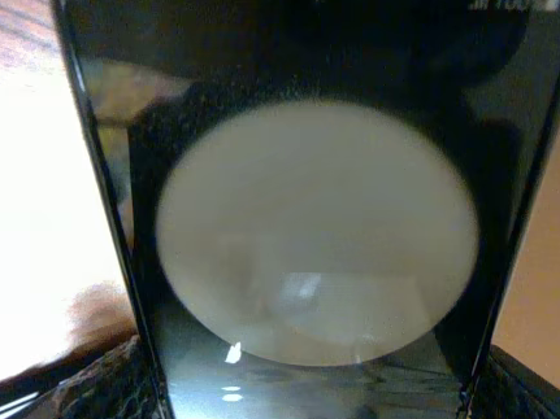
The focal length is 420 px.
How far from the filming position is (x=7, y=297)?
1.144 feet

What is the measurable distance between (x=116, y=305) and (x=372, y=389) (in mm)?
423

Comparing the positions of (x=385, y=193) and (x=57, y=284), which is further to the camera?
(x=57, y=284)

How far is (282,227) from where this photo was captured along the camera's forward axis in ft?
0.256

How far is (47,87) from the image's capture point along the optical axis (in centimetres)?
26.5

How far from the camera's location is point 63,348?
44.6cm

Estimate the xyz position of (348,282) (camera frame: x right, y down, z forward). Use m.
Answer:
(0.014, 0.014, 0.082)

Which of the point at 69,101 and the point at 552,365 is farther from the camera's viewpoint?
the point at 552,365

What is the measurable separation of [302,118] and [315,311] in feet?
0.129

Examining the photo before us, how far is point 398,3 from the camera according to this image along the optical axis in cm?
6.1

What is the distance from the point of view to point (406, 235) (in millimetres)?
77

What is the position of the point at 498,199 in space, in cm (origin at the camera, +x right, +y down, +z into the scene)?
(3.9, -0.2, 7.2)

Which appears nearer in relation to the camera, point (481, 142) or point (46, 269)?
point (481, 142)

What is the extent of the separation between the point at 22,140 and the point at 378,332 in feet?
0.882

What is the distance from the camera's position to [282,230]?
0.078 meters

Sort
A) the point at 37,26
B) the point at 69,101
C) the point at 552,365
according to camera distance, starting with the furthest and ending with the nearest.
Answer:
the point at 552,365 → the point at 69,101 → the point at 37,26

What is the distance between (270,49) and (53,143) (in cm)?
27.0

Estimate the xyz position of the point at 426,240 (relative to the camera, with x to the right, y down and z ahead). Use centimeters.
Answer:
(2.8, 0.6, 7.7)

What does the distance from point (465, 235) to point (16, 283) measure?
363mm

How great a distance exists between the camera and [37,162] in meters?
0.292

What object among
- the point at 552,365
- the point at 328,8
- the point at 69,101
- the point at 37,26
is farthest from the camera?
the point at 552,365

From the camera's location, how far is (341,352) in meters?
0.090
